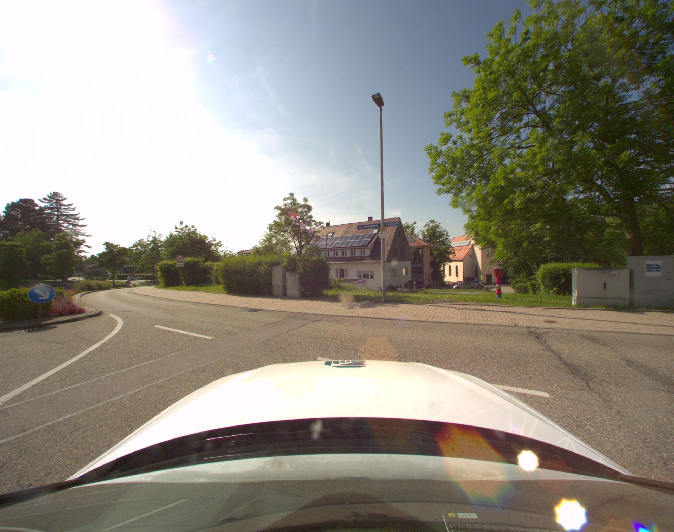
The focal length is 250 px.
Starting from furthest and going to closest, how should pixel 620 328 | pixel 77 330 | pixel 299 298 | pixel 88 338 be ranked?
pixel 299 298 > pixel 77 330 > pixel 88 338 > pixel 620 328

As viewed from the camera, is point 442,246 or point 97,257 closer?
point 97,257

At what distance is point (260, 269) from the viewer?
13.2 m

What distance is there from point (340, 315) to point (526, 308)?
17.7 feet

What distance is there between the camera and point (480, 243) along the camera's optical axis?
11.7 m

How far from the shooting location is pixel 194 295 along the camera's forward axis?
16034 millimetres

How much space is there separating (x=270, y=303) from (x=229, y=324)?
374cm

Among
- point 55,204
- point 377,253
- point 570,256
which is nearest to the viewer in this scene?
point 570,256

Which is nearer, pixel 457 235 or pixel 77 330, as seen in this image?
pixel 77 330

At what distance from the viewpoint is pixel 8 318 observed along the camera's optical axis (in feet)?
28.5

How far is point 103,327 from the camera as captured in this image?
23.6ft

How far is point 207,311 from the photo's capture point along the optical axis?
9.51 meters

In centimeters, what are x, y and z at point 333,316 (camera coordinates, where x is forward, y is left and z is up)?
(777, 26, -157)

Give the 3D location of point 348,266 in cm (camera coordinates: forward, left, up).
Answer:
(3709, -101, -33)

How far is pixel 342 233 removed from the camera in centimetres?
4185

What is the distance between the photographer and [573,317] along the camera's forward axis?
6.18 meters

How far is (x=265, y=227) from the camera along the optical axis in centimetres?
1380

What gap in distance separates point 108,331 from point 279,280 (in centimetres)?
673

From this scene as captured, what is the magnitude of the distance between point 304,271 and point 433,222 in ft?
242

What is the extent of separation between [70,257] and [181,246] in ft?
69.3

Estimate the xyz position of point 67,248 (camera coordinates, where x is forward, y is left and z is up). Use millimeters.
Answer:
(39177, 42643, 2440)

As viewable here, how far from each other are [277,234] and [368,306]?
815 centimetres

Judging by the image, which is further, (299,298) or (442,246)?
(442,246)
